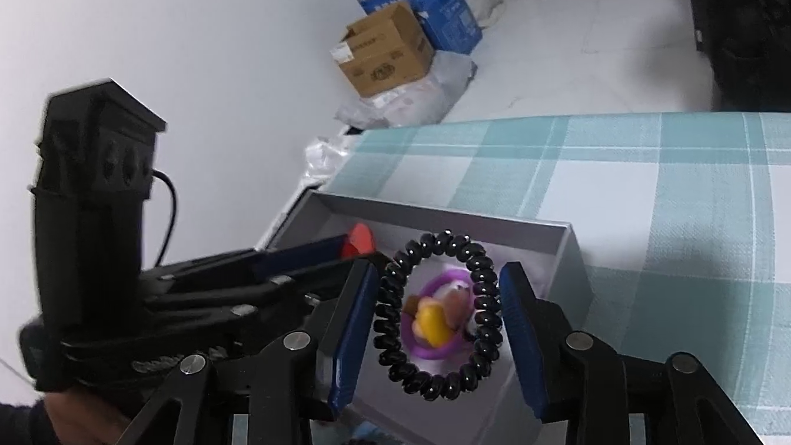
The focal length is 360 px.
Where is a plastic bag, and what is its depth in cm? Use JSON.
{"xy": [417, 103], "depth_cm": 107.4}
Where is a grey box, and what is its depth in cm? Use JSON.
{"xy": [486, 430], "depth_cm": 9.0}
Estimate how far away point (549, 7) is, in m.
1.361
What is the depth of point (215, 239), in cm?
91.9
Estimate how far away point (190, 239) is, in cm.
85.8
